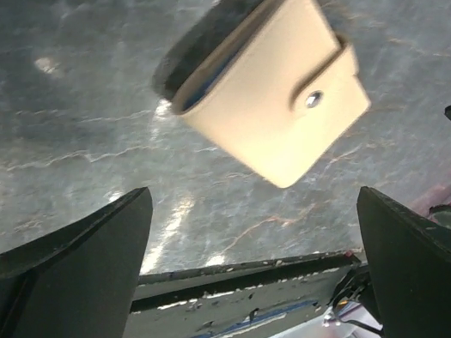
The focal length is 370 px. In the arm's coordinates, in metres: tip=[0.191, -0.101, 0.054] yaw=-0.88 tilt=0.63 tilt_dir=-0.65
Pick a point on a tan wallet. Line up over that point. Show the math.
Tan wallet: pixel (271, 98)
Where the gripper would land: (206, 142)
Error right in the image ~ 0.033 m
Error up in the image ~ 0.014 m
Image right, in the arm's axes = (cos(yaw), sin(yaw)) = (cos(-0.88), sin(-0.88)) = (0.637, -0.771)
Image up, in the arm's axes = (-sin(yaw), cos(yaw)) = (0.771, 0.637)
Move = error right * image right + error up * image up = 0.033 * (0.637, -0.771) + 0.014 * (0.771, 0.637) = (0.032, -0.017) m
Target = tip + move = (0.191, -0.101) + (0.032, -0.017) = (0.223, -0.118) m
Length of the move = sqrt(0.032**2 + (-0.017)**2) = 0.036 m
Lined up to begin with (within 0.02 m)? 0.036 >= 0.02, so no
